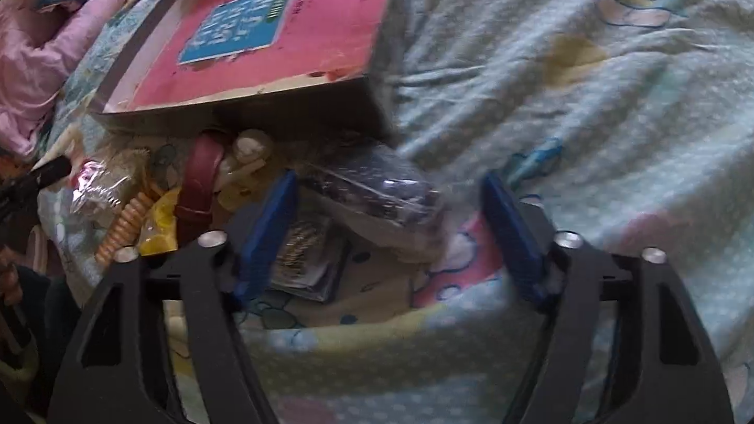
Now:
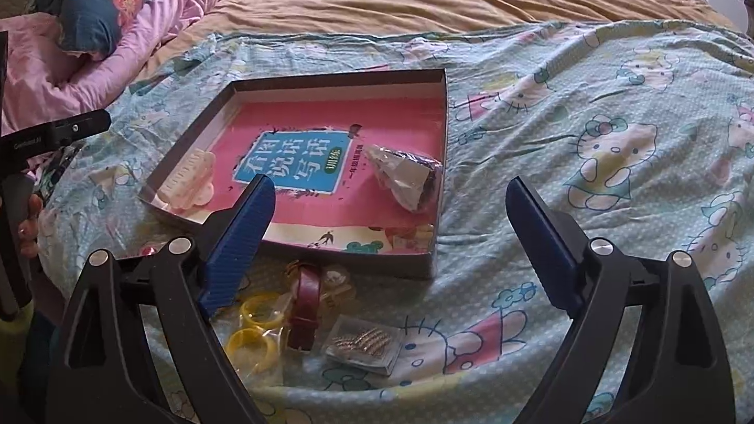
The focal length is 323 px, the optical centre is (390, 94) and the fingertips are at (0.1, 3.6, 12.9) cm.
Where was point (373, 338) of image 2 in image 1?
[294, 239]
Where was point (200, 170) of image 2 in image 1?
[151, 67]
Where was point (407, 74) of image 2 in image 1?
out of view
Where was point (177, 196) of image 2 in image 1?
[127, 100]
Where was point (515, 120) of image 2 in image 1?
out of view
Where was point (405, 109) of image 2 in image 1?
out of view
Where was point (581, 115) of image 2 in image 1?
out of view
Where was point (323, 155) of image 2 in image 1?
[266, 7]
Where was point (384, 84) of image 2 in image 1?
out of view
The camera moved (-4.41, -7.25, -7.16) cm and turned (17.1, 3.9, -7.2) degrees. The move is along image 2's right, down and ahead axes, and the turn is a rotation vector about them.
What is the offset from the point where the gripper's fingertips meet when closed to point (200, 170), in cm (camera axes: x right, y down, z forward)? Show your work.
In image 1: (151, 67)
Lens distortion: too large to triangulate
Estimated depth ≈ 28.6 cm
Right of the camera ≈ -19.7 cm
Down from the camera ≈ 7.9 cm
From the fingertips = (right, down, depth) - fingertips = (-19.7, 7.9, 28.6) - (0.1, 3.6, 12.9) = (-19.8, 4.3, 15.7) cm
Would the fingertips close on that exact spot? no
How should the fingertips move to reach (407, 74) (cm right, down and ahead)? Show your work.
In image 1: out of view, so can't triangulate
Estimated depth ≈ 37.4 cm
Right of the camera = (x - centre x) × depth / focal length = (407 - 390) × 37.4 / 323 = 2.0 cm
Down from the camera = (y - centre y) × depth / focal length = (74 - 94) × 37.4 / 323 = -2.3 cm
From the fingertips = (right, down, depth) - fingertips = (2.0, -2.3, 37.4) - (0.1, 3.6, 12.9) = (1.9, -5.9, 24.5) cm
Would the fingertips close on that exact spot? no
